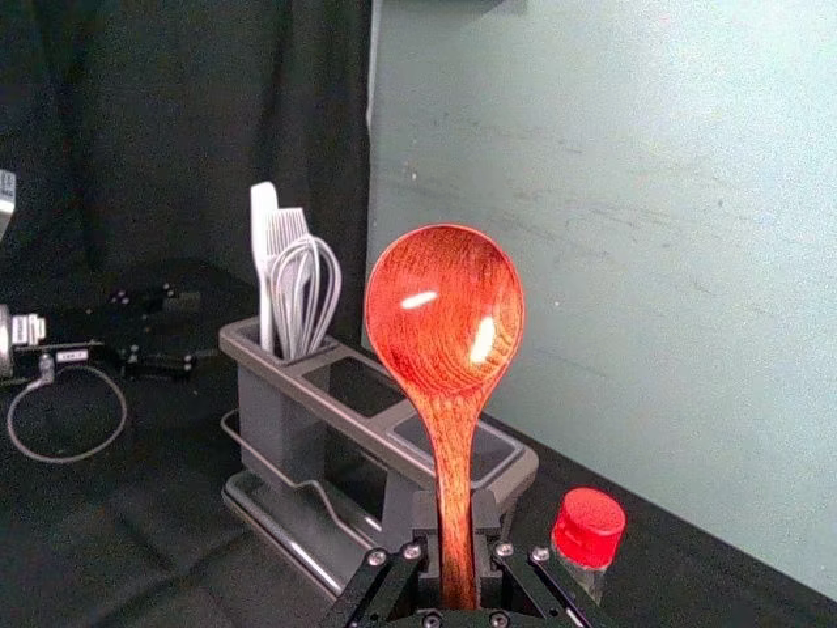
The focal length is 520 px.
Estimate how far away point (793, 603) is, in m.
0.413
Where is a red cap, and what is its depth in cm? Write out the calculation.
Position in the image: (589, 529)
Edges: (576, 561), (601, 492)
Apparent size = sqrt((601 - 576)^2 + (561 - 492)^2) = 73 px
Real size ≈ 3.4 cm
Distance from the camera = focal length * real size / apparent size = 520 * 3.4 / 73 = 24.2 cm
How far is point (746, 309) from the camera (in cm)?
67.5
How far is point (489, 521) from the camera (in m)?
0.139
